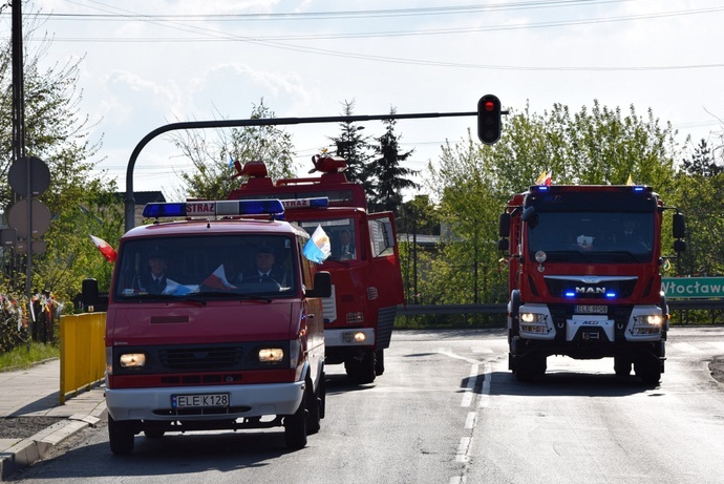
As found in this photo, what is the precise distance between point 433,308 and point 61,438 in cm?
3310

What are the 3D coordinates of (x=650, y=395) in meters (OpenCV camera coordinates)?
(4.14, 2.20, 19.09)

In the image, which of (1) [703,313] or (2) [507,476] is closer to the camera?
(2) [507,476]

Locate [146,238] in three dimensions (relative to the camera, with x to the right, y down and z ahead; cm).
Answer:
(-206, -3, 1277)

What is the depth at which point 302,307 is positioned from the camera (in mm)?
12411

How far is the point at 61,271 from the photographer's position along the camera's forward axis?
1344 inches

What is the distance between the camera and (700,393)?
19472 millimetres

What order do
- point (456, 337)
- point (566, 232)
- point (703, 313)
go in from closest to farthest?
1. point (566, 232)
2. point (456, 337)
3. point (703, 313)

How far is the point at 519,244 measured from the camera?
21.2m

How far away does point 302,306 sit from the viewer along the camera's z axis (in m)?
12.4

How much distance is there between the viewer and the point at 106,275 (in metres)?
61.9

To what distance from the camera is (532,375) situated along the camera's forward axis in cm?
2123

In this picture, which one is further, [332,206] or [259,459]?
[332,206]

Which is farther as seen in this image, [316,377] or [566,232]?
[566,232]

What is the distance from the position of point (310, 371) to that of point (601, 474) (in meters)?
3.32

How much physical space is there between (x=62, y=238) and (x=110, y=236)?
3727cm

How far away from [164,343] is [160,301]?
1.73 feet

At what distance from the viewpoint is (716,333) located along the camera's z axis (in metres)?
39.1

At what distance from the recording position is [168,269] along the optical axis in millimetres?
12539

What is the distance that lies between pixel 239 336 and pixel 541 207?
942 centimetres

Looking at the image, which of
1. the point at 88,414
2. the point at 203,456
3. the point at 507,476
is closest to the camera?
the point at 507,476

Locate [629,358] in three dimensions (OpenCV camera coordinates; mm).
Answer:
(4494, 1960, 22367)

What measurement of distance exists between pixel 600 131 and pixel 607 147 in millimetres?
834
